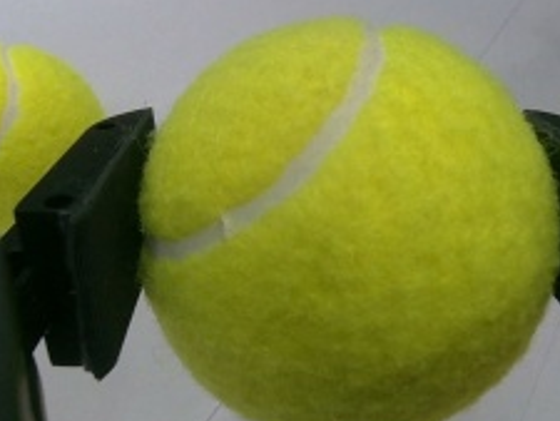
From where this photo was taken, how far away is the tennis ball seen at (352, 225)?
0.071 m

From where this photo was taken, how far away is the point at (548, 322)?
0.220 m

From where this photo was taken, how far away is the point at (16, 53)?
0.175 m

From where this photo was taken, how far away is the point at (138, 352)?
0.192 m

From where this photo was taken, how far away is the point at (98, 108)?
0.192 m

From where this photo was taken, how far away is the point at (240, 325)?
0.078 m

